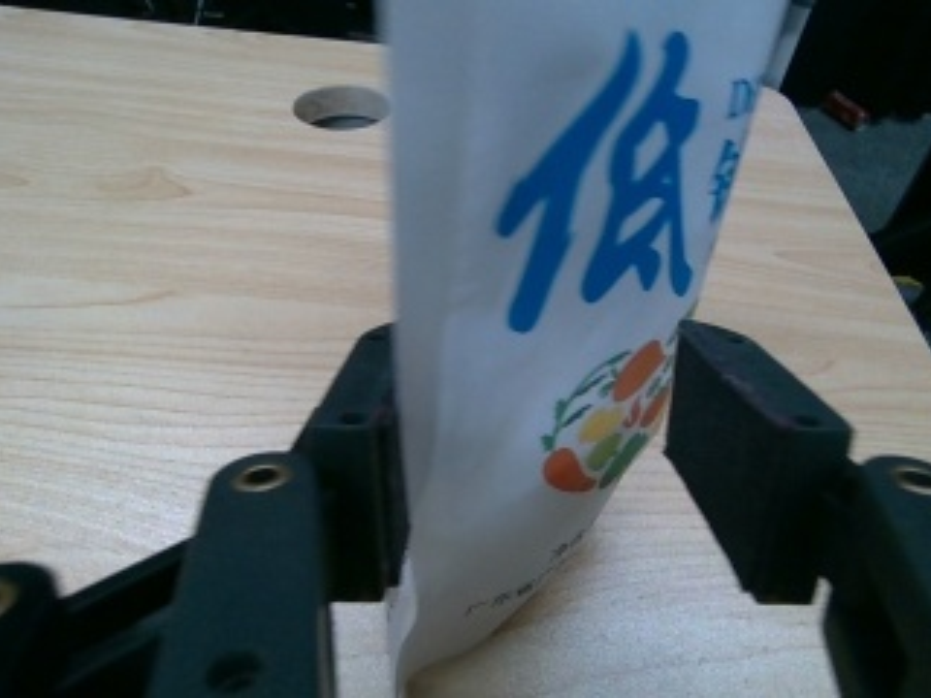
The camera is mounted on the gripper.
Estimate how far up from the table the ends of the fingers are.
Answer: 0.071 m
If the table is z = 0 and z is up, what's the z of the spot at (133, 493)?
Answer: 0.000 m
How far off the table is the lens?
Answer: 0.156 m
